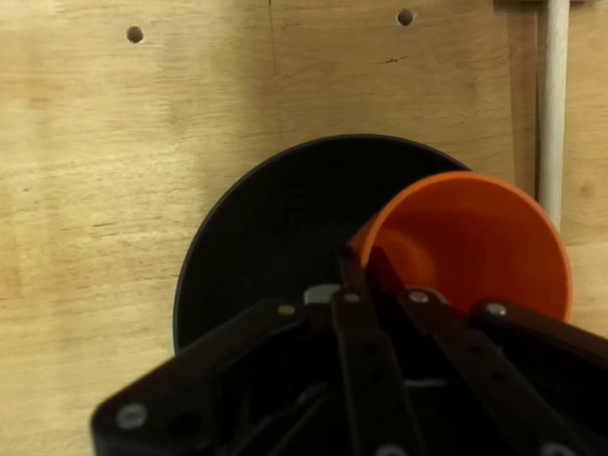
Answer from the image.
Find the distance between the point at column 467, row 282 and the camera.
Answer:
0.213 m
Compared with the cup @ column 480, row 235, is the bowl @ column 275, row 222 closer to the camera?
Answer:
no
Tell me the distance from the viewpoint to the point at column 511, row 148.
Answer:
0.291 m
